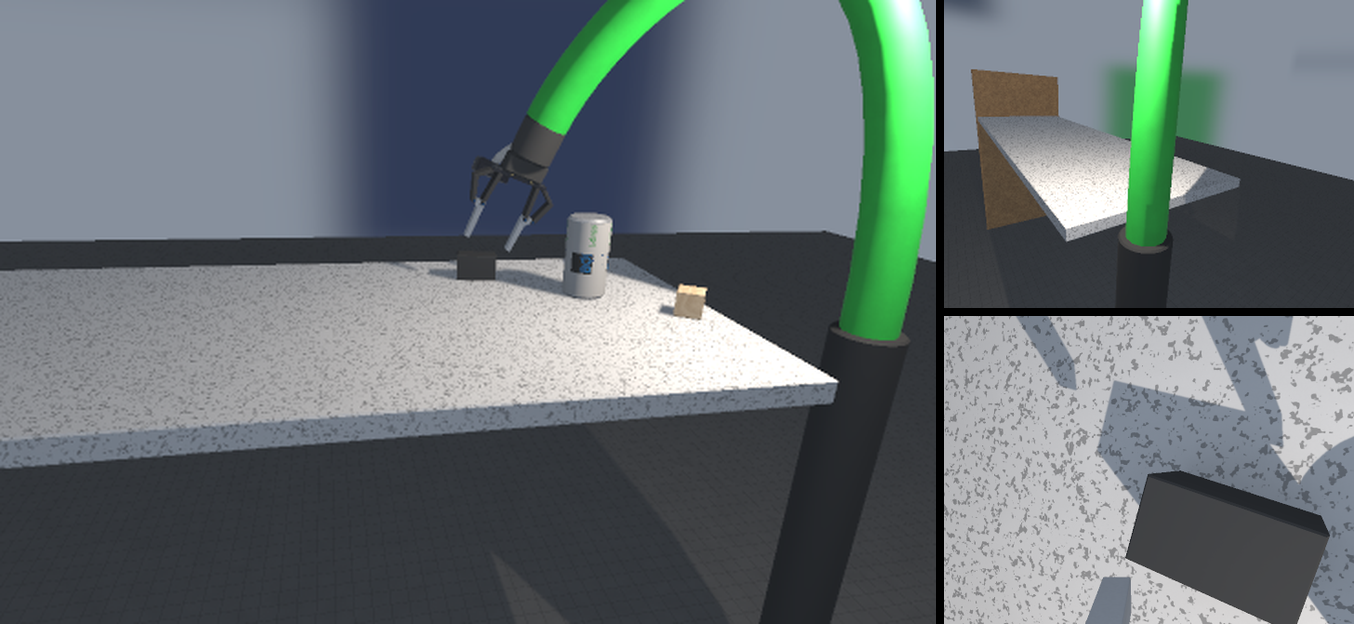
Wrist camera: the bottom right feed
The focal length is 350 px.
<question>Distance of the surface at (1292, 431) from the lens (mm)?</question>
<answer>Somewhere near 147 millimetres.</answer>
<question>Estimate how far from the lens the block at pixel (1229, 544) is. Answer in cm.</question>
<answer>Somewhere near 11.7 centimetres.</answer>
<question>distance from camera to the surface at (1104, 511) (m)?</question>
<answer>0.185 metres from the camera.</answer>
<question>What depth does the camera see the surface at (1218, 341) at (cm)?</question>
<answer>The camera is 15.9 centimetres from the surface at (1218, 341).</answer>
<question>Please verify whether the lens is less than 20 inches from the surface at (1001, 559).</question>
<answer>yep</answer>
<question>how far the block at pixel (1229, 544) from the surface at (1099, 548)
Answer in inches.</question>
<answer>3.5 inches</answer>
